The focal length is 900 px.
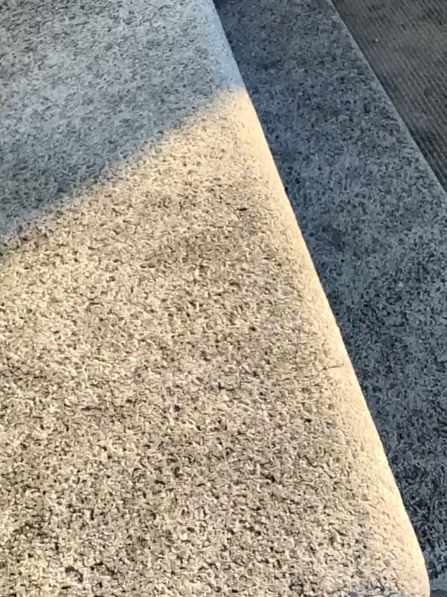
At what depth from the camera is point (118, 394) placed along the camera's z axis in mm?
870

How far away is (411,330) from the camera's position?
1.59 metres

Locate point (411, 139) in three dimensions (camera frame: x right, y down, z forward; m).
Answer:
(0.44, -0.37, 2.09)

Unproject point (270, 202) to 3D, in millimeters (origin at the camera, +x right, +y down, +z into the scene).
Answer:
(55, -110, 1036)

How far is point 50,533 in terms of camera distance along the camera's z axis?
0.78 meters

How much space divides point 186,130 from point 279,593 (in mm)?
604

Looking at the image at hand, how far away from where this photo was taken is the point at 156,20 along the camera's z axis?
4.35 ft

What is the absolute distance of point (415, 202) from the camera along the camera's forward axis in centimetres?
184

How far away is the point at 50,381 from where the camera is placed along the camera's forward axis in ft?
2.91

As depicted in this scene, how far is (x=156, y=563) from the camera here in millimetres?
757

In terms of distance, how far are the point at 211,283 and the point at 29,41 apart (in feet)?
1.94

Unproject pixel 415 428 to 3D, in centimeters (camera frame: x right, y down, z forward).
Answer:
(30, 20, 147)

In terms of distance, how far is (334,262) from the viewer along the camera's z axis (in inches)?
67.2

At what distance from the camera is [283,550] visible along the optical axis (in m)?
0.75

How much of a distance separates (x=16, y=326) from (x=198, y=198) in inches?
10.2
